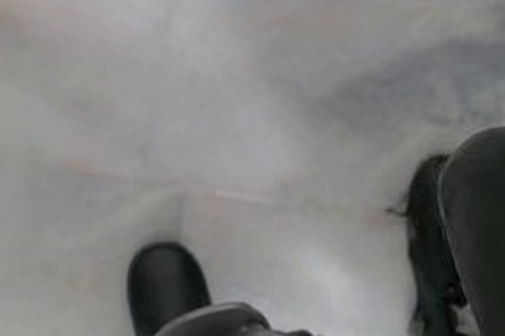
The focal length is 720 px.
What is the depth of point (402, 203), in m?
0.619
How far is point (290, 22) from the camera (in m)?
0.605
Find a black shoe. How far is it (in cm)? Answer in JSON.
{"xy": [166, 274], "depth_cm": 57.8}
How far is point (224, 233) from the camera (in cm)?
60.5
